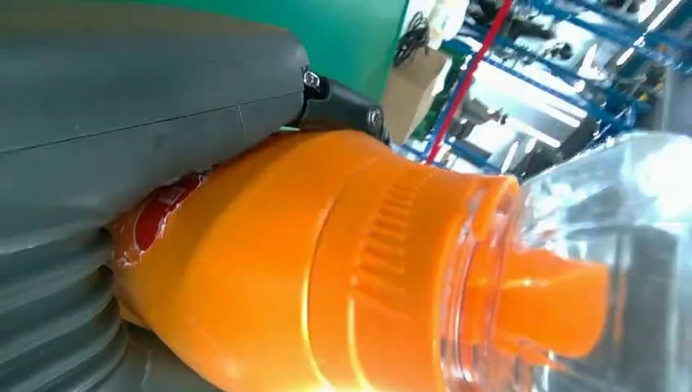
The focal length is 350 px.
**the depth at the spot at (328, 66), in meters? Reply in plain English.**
Looks like 0.591 m.

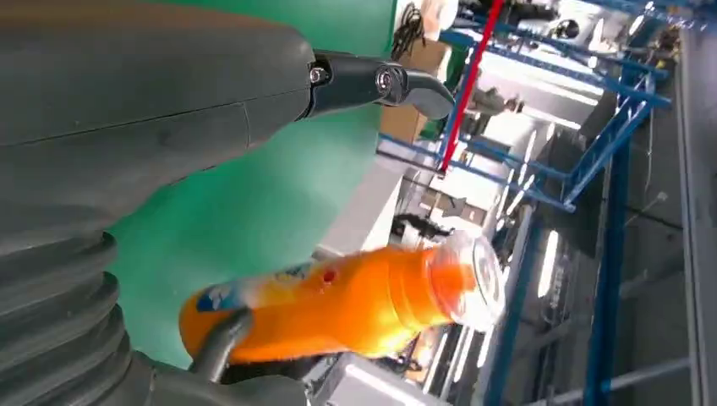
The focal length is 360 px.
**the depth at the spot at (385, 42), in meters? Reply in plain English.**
Looks like 0.828 m.

